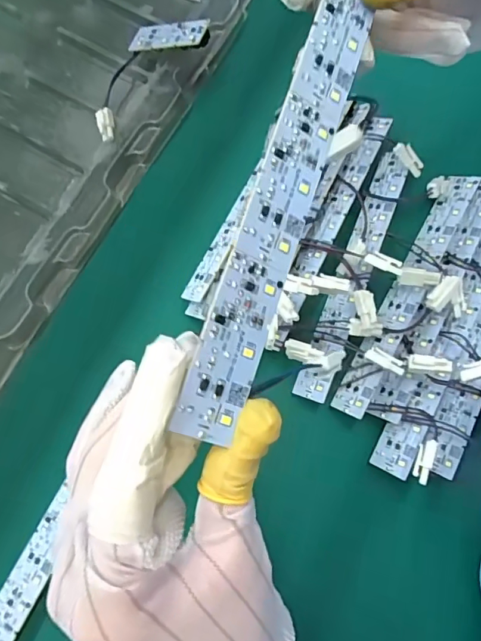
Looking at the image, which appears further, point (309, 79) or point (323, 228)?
point (323, 228)

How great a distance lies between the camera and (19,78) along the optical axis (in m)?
0.37

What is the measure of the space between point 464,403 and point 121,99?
1.104 ft

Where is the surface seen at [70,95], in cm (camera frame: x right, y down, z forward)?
(-13.2, -17.5, 36.7)

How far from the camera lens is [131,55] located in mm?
360

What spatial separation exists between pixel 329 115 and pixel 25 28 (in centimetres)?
32.5

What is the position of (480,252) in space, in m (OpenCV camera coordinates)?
(0.170, -0.048, 0.338)

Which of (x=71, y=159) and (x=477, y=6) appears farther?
(x=71, y=159)

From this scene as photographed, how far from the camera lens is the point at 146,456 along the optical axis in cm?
14.3

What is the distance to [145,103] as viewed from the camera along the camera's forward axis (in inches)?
13.70

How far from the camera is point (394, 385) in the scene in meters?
0.32

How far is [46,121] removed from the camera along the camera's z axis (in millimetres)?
363

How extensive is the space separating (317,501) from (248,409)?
19.5cm

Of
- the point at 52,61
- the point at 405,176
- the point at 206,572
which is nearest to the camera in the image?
the point at 206,572

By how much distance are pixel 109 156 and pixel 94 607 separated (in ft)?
0.96

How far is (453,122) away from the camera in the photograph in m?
0.41

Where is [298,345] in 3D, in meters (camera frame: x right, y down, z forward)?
(0.037, 0.016, 0.304)

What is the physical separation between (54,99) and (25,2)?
0.11 m

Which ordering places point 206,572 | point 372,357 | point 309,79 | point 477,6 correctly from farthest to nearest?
point 372,357 > point 477,6 > point 309,79 > point 206,572

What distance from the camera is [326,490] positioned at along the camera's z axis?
326 millimetres

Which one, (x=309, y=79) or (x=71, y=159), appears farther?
(x=71, y=159)

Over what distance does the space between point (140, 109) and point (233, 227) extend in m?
0.12

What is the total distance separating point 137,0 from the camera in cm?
40.0
